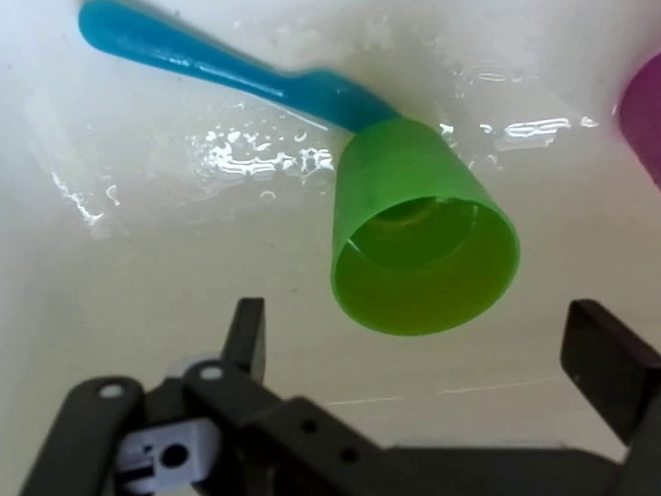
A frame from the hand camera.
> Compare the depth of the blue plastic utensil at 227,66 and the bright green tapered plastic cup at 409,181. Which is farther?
the blue plastic utensil
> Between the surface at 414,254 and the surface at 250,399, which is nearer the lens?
the surface at 250,399
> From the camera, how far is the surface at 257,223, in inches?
12.1 inches
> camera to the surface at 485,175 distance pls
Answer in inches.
11.8 inches
